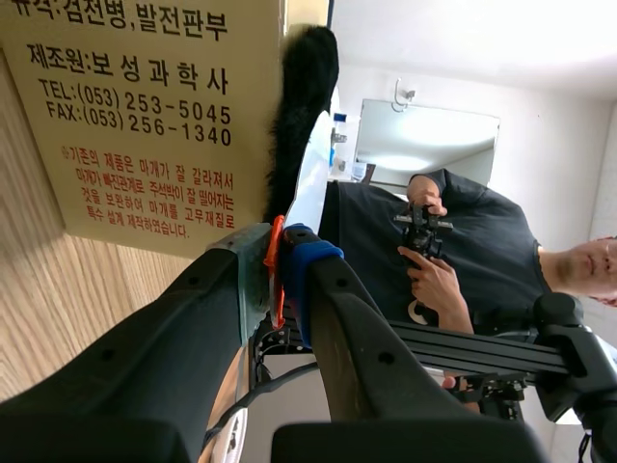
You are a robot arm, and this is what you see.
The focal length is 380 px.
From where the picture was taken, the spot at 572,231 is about 2.500 metres away.
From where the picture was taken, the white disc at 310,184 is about 0.148 metres away.
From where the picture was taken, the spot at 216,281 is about 0.089 metres away.
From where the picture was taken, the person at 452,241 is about 1.020 metres away.
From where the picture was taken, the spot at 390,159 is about 2.946 metres away.
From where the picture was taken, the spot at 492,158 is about 2.579 metres away.
